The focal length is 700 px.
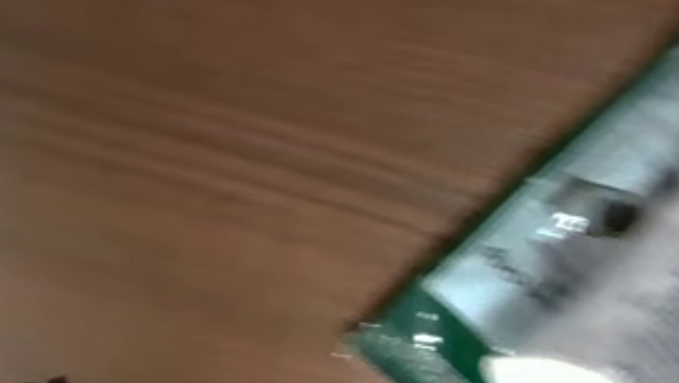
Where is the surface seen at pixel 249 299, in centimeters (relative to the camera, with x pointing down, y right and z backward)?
(4.5, -3.8, -29.0)

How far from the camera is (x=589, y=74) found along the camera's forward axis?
0.255 meters

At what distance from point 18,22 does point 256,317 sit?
0.154m

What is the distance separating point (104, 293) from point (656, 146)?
219 mm

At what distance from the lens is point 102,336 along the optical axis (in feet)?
0.986

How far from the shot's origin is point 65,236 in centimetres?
28.9

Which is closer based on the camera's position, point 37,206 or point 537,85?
point 537,85

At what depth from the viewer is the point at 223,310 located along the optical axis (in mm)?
292

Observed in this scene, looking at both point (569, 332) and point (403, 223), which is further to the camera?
point (403, 223)

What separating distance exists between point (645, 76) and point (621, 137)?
0.86 inches

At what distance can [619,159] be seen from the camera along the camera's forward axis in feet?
0.841

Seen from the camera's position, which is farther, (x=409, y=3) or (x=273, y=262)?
(x=273, y=262)

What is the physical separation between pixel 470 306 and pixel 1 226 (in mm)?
198

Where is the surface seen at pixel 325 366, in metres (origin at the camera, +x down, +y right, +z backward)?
(0.072, -0.007, -0.295)

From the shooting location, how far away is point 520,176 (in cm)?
26.7

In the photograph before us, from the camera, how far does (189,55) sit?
10.34 inches

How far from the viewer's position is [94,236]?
0.943ft

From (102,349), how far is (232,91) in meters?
0.131

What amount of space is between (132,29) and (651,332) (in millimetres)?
208

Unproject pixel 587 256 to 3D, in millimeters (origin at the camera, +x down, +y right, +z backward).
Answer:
(23, 85, -263)

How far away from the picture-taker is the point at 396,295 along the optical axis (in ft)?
0.932
